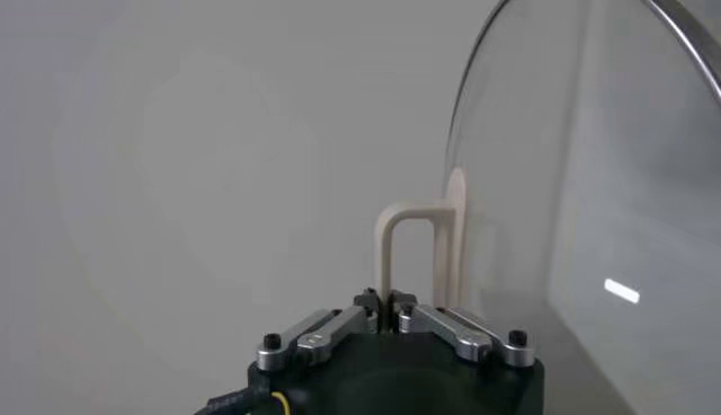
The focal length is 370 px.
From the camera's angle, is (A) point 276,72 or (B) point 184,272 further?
(B) point 184,272

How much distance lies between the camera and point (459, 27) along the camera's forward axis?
1.565 feet

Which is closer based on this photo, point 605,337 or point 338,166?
point 605,337

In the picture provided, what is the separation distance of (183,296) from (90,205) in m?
0.201

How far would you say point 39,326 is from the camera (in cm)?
64.0

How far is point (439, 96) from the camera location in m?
0.500

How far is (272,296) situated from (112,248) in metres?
0.271

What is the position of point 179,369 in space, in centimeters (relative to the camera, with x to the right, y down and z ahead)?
(-32.7, 28.0, 65.0)

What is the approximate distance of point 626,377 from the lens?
354mm

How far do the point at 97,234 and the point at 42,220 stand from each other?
90 mm

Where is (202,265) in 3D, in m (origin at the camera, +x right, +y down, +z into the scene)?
(-0.261, 0.088, 0.594)

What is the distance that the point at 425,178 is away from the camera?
52.9 cm

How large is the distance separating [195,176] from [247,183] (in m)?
0.080

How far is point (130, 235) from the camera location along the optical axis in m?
0.588

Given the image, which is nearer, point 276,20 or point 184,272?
point 276,20

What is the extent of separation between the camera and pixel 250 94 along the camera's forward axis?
519 mm

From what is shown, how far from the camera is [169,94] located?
0.525m

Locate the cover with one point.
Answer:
(586, 192)
